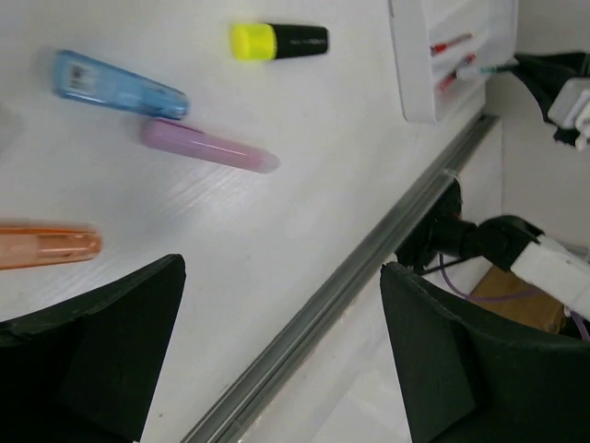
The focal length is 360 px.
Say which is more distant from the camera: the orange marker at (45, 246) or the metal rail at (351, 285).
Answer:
I think the metal rail.
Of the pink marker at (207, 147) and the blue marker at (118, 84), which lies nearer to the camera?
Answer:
The blue marker, by the look of it.
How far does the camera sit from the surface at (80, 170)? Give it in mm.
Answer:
231 millimeters.
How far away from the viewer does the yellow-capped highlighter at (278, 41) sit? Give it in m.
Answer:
0.293 meters from the camera.
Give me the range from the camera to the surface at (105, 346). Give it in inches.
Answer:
It's 3.6 inches away.
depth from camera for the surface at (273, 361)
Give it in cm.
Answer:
The camera is 41.5 centimeters from the surface at (273, 361).
